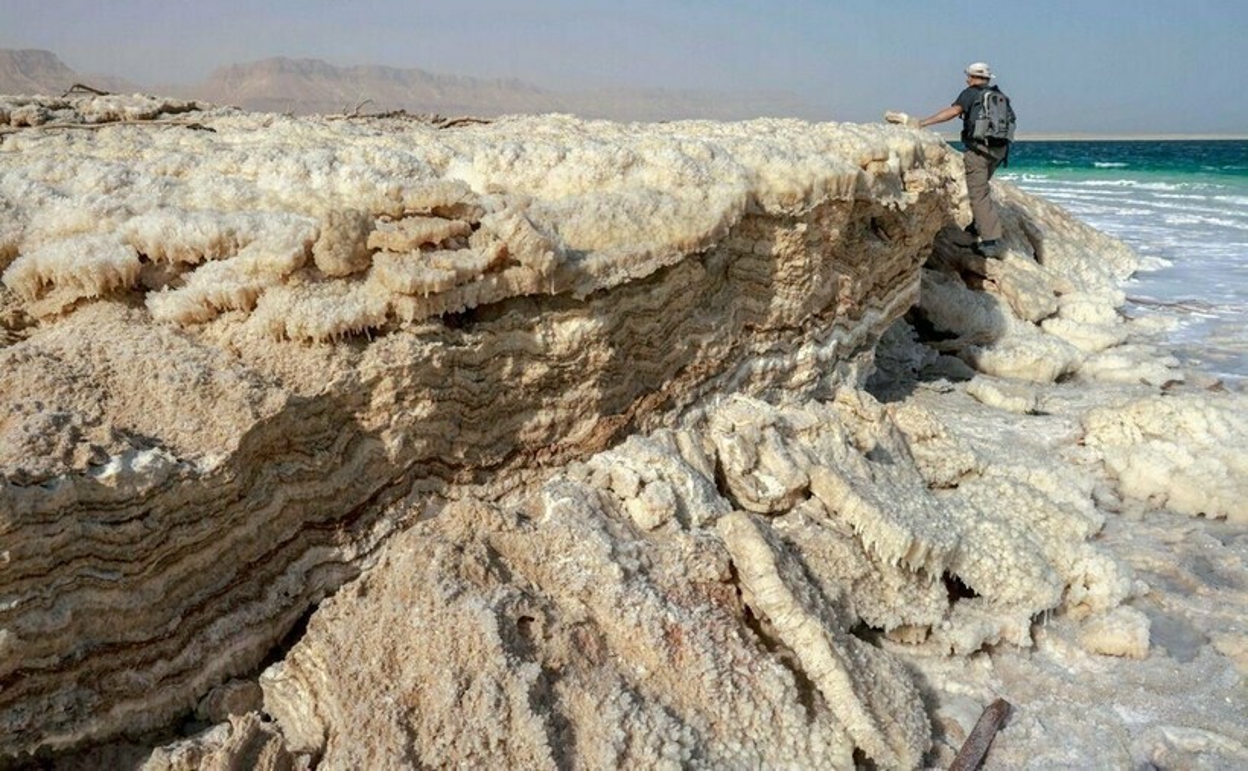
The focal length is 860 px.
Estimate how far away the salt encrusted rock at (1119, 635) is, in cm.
360.0
